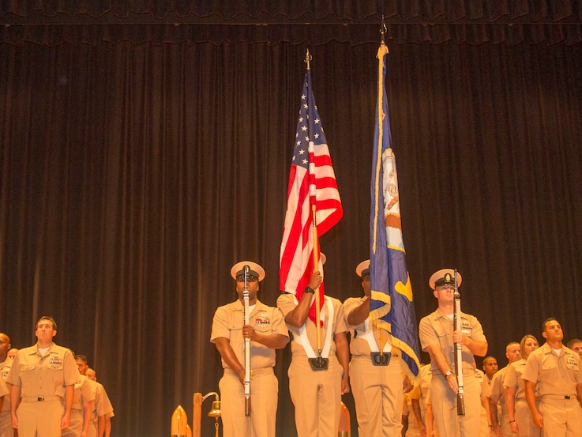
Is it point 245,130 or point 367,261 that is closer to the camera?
point 367,261

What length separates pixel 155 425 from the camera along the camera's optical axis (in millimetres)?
9043

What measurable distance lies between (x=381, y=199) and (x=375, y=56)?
5190 mm

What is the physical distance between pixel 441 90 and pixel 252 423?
6.52 m

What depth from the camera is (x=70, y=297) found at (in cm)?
956

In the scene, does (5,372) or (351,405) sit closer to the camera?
(5,372)

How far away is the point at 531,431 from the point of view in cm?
787

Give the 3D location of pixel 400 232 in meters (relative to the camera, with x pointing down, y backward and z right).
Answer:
(0.12, -6.11, 0.90)

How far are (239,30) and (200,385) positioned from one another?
4926 mm

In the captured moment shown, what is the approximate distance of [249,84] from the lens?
34.6 feet

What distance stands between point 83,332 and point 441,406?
5.32 meters

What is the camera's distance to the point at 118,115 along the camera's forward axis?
1034 cm

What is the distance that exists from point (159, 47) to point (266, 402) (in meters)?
6.54

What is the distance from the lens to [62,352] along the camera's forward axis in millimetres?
6714

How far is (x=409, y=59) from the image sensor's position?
1083 cm

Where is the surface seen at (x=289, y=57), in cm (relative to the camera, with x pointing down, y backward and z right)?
(-233, -1068, -2)

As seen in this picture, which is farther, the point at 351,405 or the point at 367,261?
the point at 351,405

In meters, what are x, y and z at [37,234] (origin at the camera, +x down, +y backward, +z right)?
(0.21, -9.82, -3.40)

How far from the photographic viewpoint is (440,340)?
5.95 meters

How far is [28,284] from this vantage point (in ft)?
31.4

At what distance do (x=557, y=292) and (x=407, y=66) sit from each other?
377 cm
